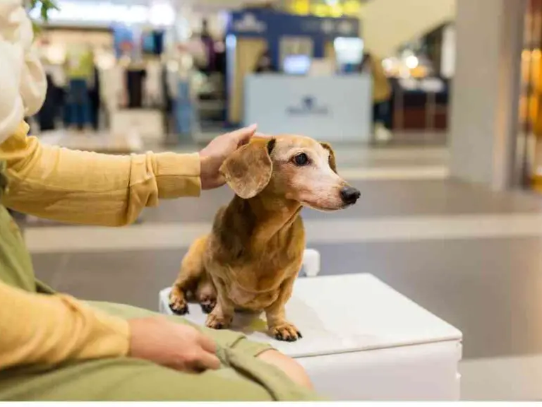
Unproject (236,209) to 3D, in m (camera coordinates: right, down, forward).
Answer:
(-0.07, 0.01, 1.36)

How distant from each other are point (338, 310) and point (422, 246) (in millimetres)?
2105

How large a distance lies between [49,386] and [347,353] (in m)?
0.64

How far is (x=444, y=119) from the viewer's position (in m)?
14.0

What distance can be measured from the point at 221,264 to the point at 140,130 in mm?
6784

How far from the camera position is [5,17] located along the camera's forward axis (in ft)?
2.84

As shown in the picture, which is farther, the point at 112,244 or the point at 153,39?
the point at 153,39

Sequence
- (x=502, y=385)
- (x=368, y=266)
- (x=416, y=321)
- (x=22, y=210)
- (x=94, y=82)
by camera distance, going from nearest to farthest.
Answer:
1. (x=22, y=210)
2. (x=416, y=321)
3. (x=502, y=385)
4. (x=368, y=266)
5. (x=94, y=82)

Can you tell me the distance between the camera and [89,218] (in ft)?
4.02

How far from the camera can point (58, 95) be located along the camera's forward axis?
5634mm

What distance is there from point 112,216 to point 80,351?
1.32 feet

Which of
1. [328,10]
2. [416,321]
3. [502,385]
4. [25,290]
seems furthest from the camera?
[328,10]

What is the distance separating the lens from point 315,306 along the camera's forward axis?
5.23 ft

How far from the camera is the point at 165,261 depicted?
3258mm

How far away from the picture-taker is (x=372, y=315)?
1.51m

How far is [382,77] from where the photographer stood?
38.8 feet

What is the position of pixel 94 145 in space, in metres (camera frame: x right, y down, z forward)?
(-0.55, -0.18, 2.19)

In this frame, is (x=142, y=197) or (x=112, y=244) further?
(x=112, y=244)

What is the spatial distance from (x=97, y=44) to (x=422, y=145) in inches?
240

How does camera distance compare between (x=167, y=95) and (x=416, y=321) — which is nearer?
(x=416, y=321)

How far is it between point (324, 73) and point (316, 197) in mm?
9494

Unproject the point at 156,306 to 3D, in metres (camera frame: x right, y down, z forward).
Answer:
(-0.33, 0.29, 2.00)

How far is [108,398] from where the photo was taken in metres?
0.86
